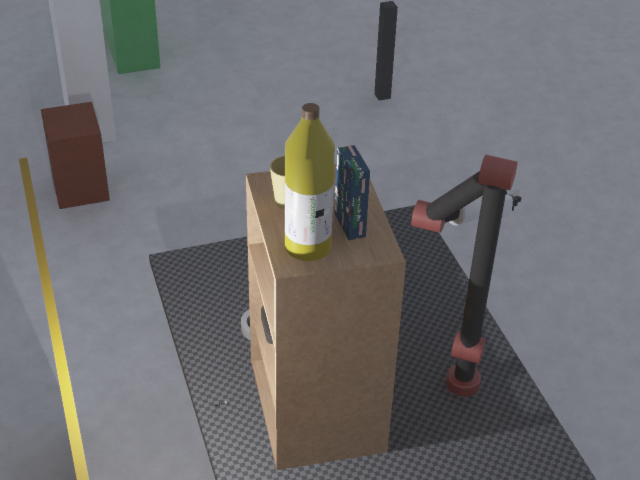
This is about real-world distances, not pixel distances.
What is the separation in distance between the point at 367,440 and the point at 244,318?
1.629 ft

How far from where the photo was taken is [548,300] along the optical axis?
12.069 ft

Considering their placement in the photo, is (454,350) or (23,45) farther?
(23,45)

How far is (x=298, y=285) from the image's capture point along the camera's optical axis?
6.484ft

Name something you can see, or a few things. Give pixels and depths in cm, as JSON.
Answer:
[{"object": "box", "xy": [351, 192], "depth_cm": 196.9}]

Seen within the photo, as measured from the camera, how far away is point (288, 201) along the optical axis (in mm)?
1931

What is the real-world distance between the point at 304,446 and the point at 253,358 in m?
0.331

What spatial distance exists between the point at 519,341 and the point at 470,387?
43.35 inches

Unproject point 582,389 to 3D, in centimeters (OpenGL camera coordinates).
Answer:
(82.9, -47.2, -336.4)

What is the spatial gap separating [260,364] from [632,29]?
3389 mm

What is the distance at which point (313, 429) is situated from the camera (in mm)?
2250

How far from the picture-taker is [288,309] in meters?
2.010

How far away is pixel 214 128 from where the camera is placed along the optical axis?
4444 mm

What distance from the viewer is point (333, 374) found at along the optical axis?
2154 mm

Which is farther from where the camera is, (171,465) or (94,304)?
(94,304)

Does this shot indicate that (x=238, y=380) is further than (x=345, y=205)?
Yes

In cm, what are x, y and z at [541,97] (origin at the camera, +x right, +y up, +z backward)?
(97.5, 62.7, -468.6)

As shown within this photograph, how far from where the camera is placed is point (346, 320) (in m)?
2.063
